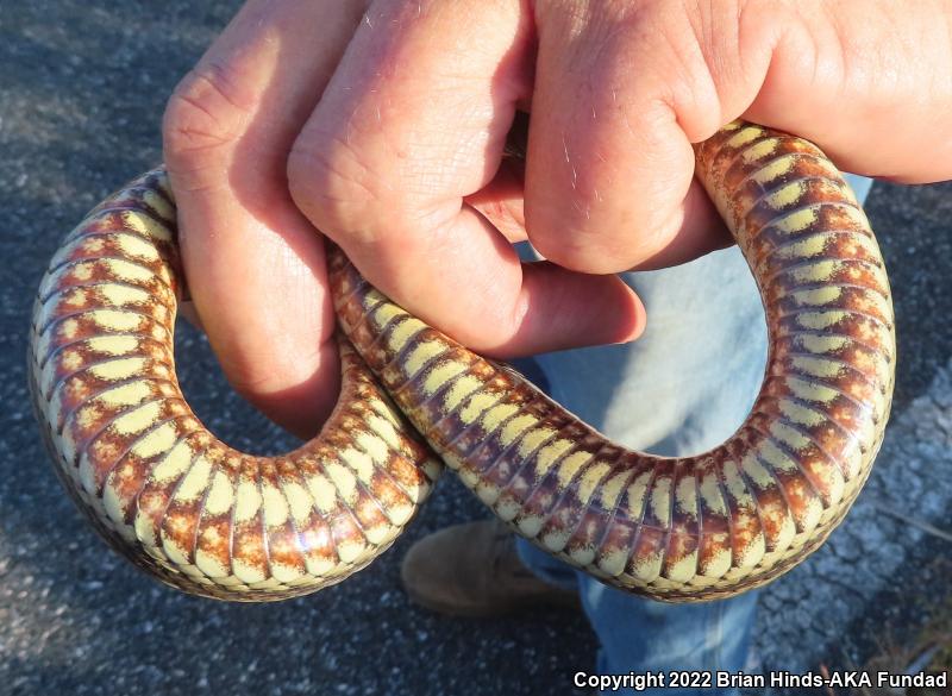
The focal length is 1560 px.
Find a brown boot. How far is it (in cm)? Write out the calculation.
Location: (475, 574)
Edges: (404, 559), (577, 594)
Span in the image = √((577 − 404)² + (594 − 559)²) = 177 px
Physical span ≈ 16.0 cm
Depth = focal length × physical span ÷ span in the image = 1560 × 16.0 ÷ 177 = 141.0 cm
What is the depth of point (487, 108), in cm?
85.8
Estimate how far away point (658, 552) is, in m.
0.91
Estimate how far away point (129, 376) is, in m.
0.94
